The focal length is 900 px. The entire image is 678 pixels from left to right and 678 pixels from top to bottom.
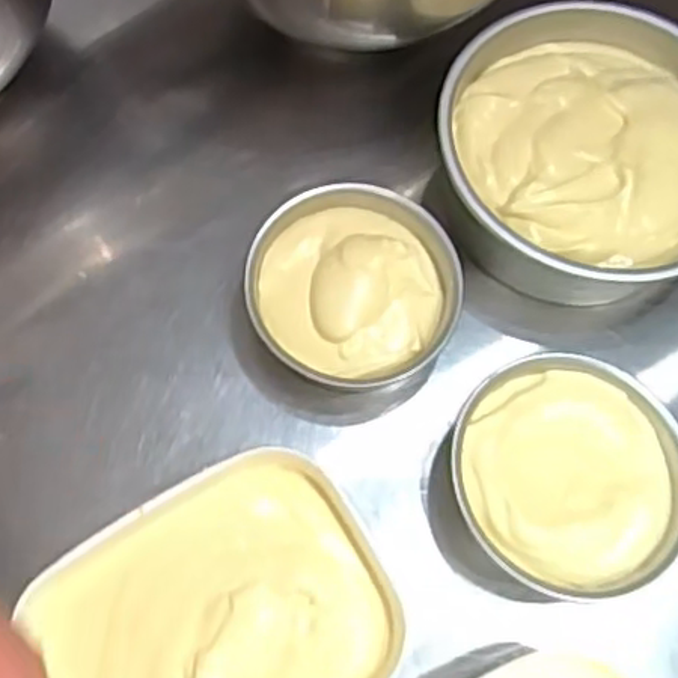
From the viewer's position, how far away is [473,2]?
46.9 cm

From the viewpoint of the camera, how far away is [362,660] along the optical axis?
0.432 metres

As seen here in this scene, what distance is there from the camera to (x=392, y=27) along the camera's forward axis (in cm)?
48.0

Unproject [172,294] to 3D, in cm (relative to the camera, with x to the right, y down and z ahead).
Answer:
(-9.5, -2.6, 51.0)

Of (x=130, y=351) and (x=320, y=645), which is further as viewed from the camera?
(x=130, y=351)

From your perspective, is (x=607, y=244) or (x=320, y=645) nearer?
(x=320, y=645)

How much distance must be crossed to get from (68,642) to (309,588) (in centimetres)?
11.0

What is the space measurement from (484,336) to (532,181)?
9.6 centimetres

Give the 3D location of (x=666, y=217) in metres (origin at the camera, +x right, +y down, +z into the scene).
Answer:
(0.167, -0.064, 0.480)

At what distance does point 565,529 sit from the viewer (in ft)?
1.498

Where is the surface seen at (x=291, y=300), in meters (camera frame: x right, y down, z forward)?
(-0.026, -0.021, 0.481)

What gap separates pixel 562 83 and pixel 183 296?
243 millimetres

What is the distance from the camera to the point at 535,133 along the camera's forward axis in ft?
1.597

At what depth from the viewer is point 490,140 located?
1.604 feet

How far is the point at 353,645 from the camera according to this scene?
0.433 meters

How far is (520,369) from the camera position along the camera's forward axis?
48.1cm

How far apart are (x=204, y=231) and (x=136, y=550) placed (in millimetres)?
186

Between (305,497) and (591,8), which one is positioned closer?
(305,497)

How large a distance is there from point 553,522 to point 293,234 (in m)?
0.191

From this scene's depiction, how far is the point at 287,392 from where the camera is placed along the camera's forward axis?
0.497m

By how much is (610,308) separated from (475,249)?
3.13 inches
